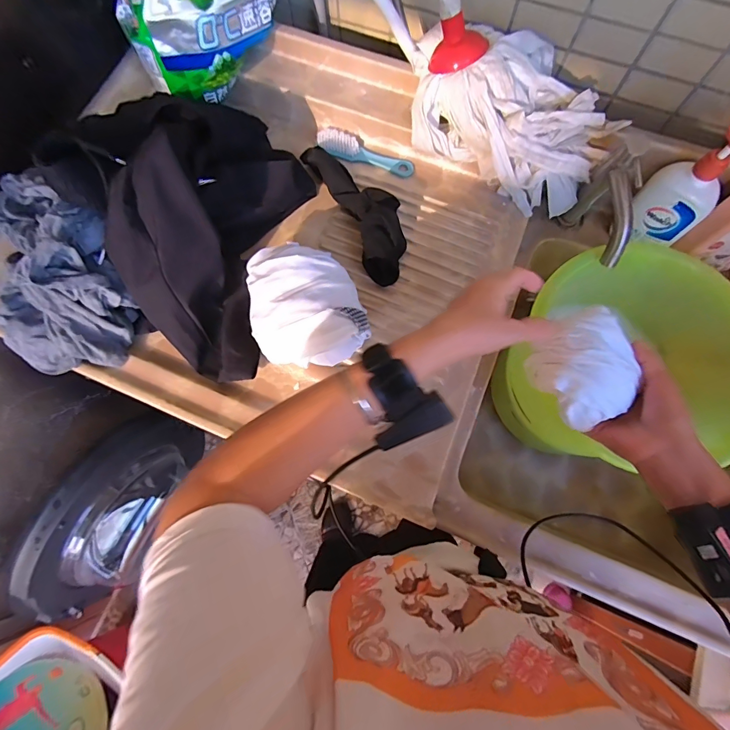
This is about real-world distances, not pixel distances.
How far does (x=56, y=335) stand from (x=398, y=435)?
0.422 metres

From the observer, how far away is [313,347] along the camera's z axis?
45.1cm

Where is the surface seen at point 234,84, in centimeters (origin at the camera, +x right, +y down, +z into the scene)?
(-21.6, -46.4, 65.3)

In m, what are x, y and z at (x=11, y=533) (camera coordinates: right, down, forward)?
(-0.681, 0.325, 0.760)

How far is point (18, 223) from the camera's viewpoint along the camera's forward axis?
44.8 centimetres

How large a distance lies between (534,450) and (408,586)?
56.7 cm

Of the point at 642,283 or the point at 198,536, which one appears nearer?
the point at 198,536

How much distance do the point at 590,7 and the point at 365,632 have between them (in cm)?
82.5

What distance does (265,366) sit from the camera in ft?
1.724

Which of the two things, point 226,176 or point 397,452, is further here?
point 226,176

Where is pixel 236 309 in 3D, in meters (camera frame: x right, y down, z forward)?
(-0.163, -0.071, 0.500)

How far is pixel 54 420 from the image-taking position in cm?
77.3

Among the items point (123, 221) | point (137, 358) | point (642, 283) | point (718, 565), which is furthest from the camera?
point (642, 283)

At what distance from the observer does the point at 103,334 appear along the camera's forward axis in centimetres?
49.1

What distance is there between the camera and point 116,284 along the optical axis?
47.7cm

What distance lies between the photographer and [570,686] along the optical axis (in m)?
0.216

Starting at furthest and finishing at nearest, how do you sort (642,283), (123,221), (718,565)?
(642,283) → (123,221) → (718,565)

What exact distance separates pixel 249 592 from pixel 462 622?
0.147 metres

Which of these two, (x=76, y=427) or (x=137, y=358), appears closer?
(x=137, y=358)

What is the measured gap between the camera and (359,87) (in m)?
0.628

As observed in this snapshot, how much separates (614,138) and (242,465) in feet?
2.136

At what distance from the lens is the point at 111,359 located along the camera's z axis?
49.9cm

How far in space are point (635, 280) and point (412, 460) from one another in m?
0.437
